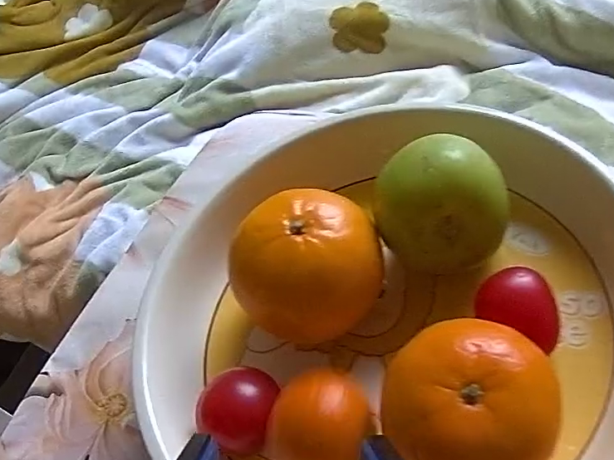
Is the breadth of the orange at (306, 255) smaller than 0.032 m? No.
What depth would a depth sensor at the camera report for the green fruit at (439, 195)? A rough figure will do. Around 0.21 m.
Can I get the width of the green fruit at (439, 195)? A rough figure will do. Around 0.05 m.
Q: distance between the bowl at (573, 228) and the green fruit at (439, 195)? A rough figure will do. Around 0.06 m.
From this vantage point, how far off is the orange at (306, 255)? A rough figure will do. Around 0.21 m.
